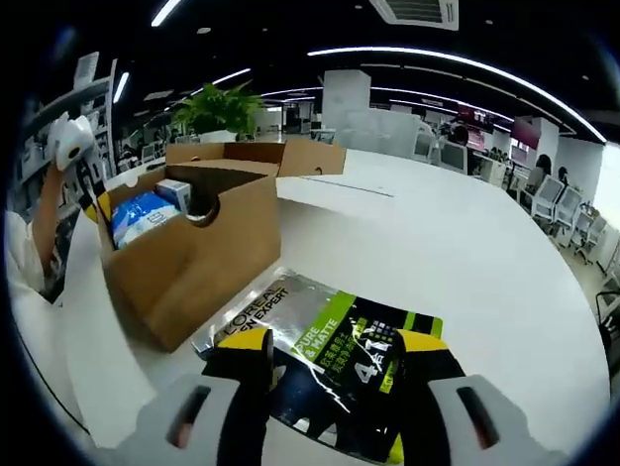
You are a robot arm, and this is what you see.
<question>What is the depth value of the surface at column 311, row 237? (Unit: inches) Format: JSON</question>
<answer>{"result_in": 13.6}</answer>
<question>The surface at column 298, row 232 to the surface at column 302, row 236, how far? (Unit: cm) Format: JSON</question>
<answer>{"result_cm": 1.4}</answer>
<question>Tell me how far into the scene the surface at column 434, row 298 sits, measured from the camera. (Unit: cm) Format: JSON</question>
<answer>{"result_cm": 21.8}</answer>
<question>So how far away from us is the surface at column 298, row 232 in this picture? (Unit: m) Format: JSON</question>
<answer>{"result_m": 0.357}</answer>
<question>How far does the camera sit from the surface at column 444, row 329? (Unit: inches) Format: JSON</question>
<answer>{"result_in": 7.0}</answer>
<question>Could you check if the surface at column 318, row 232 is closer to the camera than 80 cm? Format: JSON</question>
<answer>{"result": true}</answer>
